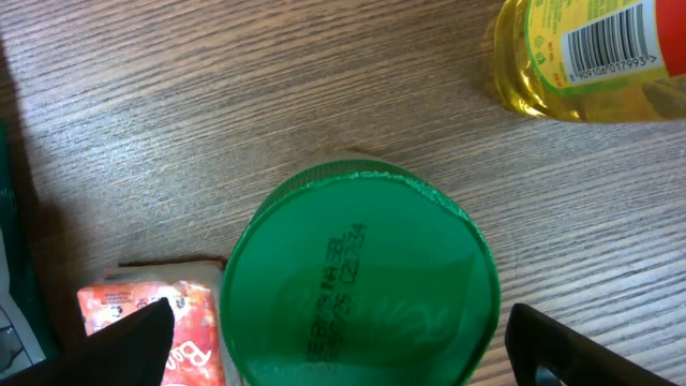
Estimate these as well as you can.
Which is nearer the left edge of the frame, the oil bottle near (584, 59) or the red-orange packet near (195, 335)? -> the red-orange packet
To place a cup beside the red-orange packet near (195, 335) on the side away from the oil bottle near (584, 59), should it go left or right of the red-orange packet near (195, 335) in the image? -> left
